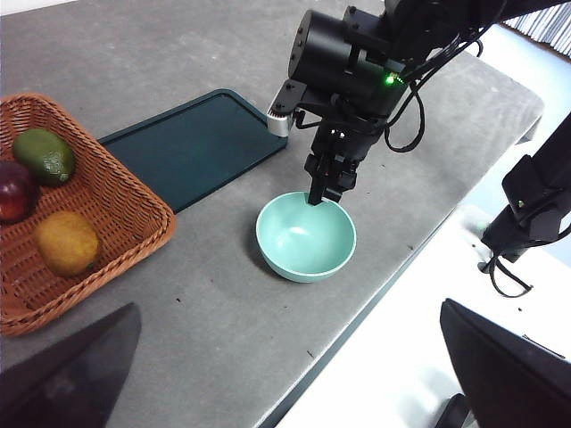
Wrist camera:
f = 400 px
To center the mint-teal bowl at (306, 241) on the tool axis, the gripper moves 1 inch right and 6 inches down.
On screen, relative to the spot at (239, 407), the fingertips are higher.
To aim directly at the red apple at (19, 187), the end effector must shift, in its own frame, down.
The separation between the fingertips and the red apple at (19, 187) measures 17 inches.
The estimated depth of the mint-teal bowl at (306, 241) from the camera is 21 inches.
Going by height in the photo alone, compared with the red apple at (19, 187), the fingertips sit lower.
